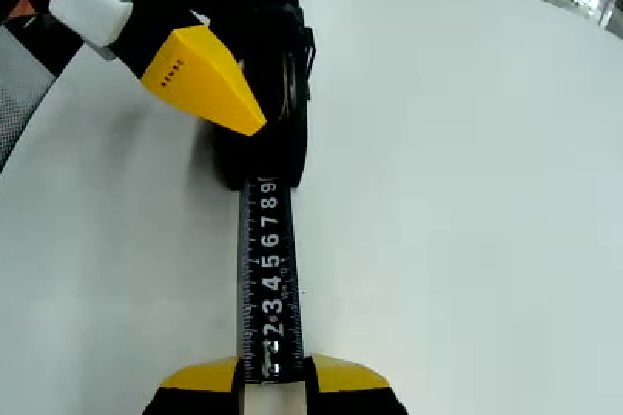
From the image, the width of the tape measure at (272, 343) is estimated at 0.9 in.
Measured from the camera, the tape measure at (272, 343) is 4.6 in away.
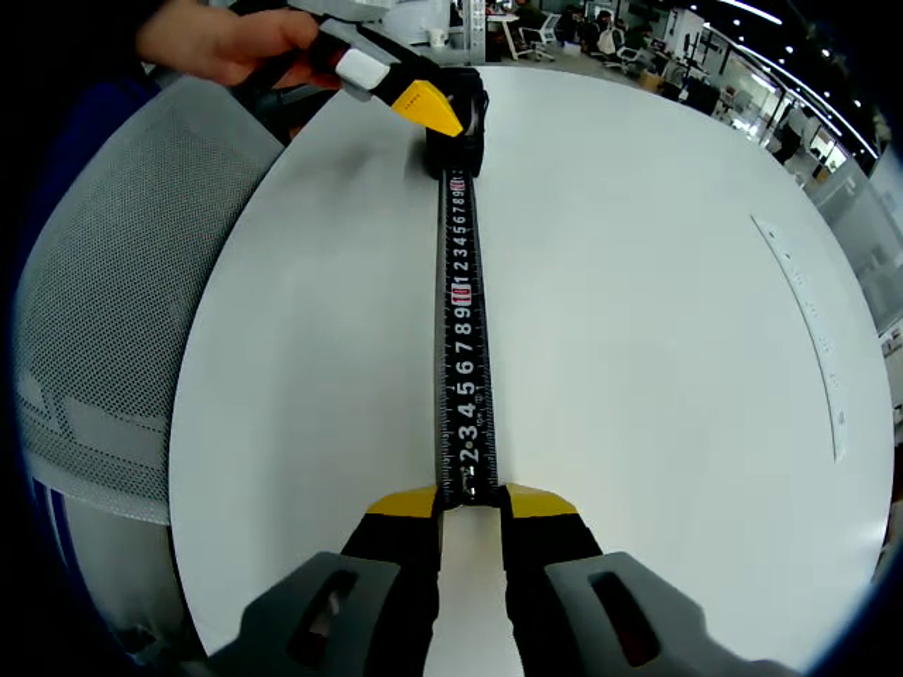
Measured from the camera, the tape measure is 4.5 in away.
